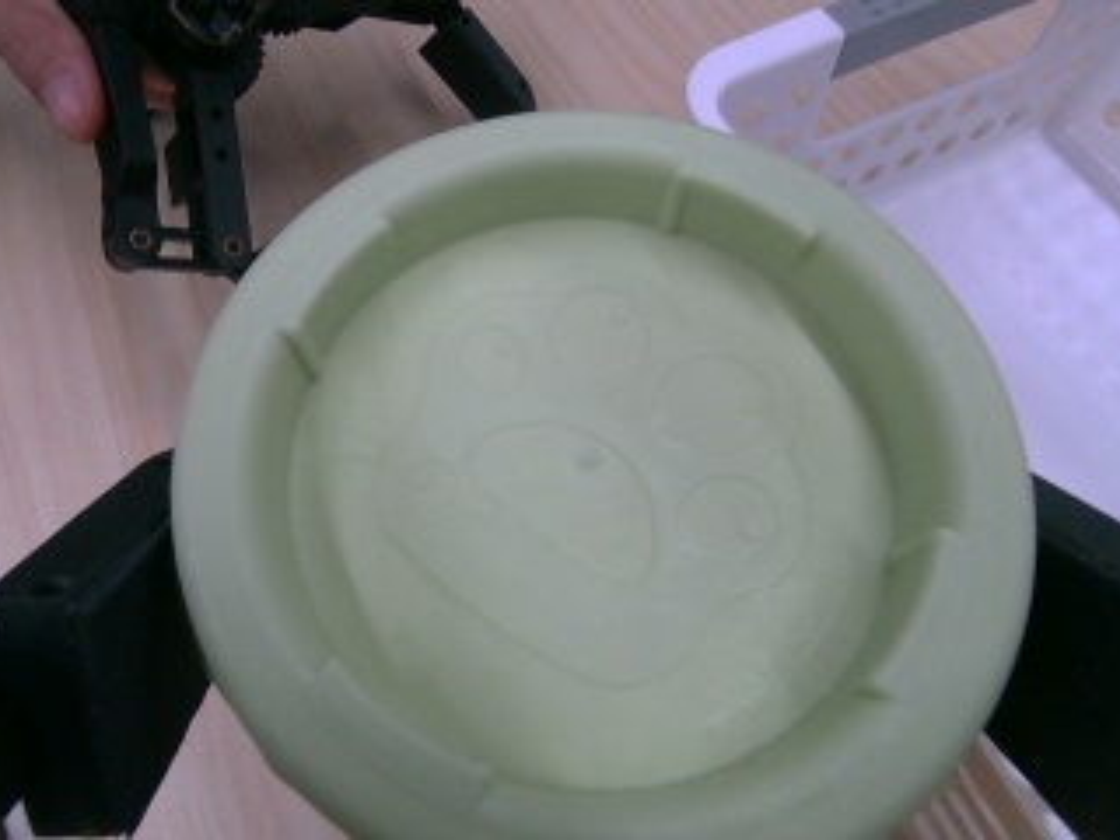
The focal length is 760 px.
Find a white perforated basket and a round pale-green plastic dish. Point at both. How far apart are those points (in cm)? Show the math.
White perforated basket: at (1051, 176), depth ≈ 25.1 cm
Round pale-green plastic dish: at (603, 498), depth ≈ 7.1 cm
Offset across the image ≈ 19.6 cm
Depth offset = 25.1 - 7.1 = 18.0 cm
Straight-line distance = √(offset across the image² + depth offset²) = √(19.6² + 18.0²) = 26.6 cm
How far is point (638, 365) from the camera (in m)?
0.076
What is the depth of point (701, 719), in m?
0.064
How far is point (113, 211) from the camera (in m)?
0.182
